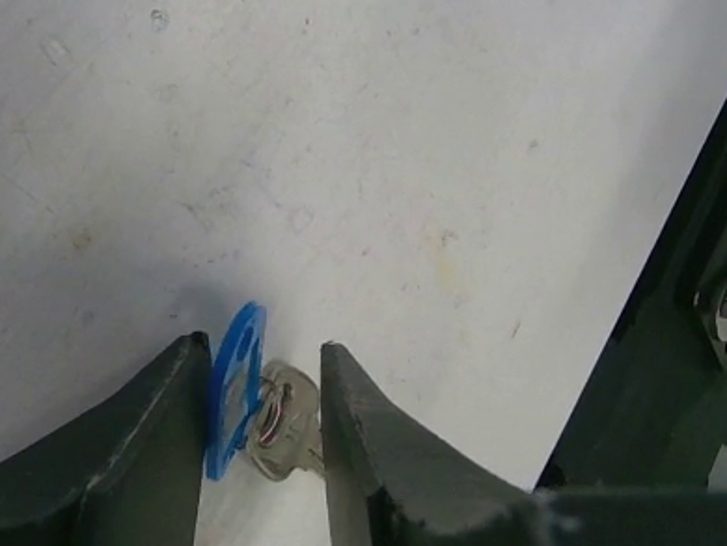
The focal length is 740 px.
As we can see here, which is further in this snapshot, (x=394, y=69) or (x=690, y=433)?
(x=690, y=433)

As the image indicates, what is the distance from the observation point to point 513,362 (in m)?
0.24

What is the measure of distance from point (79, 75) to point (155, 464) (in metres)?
0.07

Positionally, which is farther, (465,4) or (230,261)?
(465,4)

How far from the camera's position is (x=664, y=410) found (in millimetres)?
332

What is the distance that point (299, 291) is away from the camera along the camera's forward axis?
171 mm

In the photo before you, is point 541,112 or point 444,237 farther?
point 541,112

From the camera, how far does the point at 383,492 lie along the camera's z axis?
0.246 ft

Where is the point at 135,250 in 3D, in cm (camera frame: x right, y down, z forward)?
(-4.4, -0.4, 13.9)

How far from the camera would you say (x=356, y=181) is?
0.586ft

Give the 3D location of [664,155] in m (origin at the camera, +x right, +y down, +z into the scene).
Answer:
(0.114, -0.045, 0.292)

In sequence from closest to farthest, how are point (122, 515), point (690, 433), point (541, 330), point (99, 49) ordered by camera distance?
point (122, 515) < point (99, 49) < point (541, 330) < point (690, 433)

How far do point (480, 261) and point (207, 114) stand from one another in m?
0.10

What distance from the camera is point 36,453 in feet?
0.28

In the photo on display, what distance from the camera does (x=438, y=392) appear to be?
0.711 ft

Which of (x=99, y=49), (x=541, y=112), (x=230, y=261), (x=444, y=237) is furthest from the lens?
(x=541, y=112)

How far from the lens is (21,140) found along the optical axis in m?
0.12

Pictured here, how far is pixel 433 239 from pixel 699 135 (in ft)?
0.55

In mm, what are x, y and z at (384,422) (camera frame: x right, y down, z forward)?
(3, 20, 100)

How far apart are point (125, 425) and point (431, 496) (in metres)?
0.04

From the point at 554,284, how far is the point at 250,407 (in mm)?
129

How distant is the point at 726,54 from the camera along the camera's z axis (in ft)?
1.03

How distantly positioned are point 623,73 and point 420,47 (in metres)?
0.10
